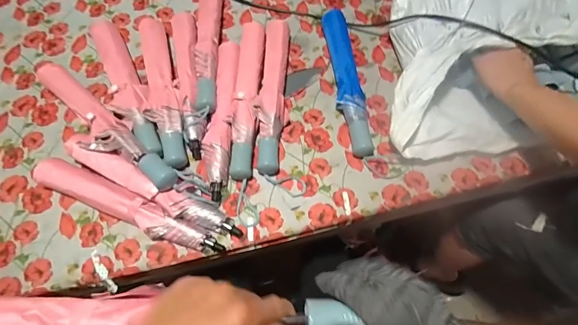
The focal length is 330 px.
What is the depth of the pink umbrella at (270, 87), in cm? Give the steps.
Endpoints: (275, 20), (266, 175)
Real span ≈ 30.0 cm
Span in pixels = √((275 − 266)² + (175 − 20)²) = 155 px
Depth = focal length × real span ÷ span in pixels = 330 × 30.0 ÷ 155 = 63.9 cm
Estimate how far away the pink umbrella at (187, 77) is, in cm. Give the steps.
Endpoints: (182, 13), (199, 160)
Real span ≈ 28.8 cm
Span in pixels = √((199 − 182)² + (160 − 13)²) = 148 px
Depth = focal length × real span ÷ span in pixels = 330 × 28.8 ÷ 148 = 64.2 cm
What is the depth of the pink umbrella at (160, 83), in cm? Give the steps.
Endpoints: (146, 18), (170, 165)
Real span ≈ 29.1 cm
Span in pixels = √((170 − 146)² + (165 − 18)²) = 149 px
Depth = focal length × real span ÷ span in pixels = 330 × 29.1 ÷ 149 = 64.4 cm
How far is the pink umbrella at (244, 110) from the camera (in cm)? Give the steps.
Endpoints: (254, 21), (239, 180)
Real span ≈ 30.8 cm
Span in pixels = √((254 − 239)² + (180 − 21)²) = 160 px
Depth = focal length × real span ÷ span in pixels = 330 × 30.8 ÷ 160 = 63.5 cm
